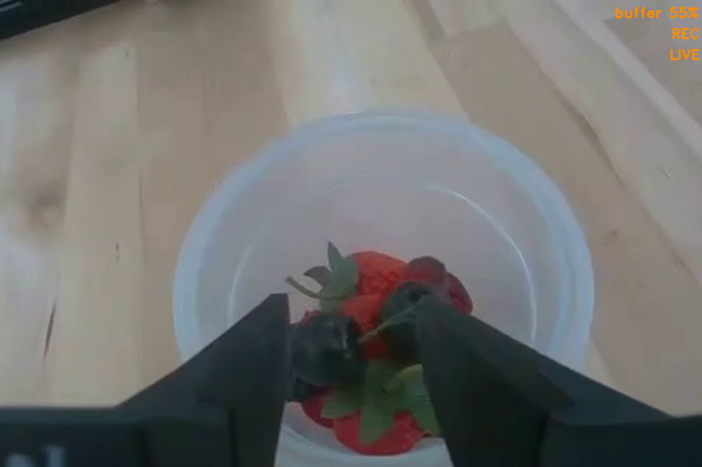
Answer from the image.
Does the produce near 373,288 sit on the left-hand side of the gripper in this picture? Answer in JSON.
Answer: {"estimate": false}
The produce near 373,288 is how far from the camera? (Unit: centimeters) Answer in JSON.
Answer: {"estimate_cm": 16.0}
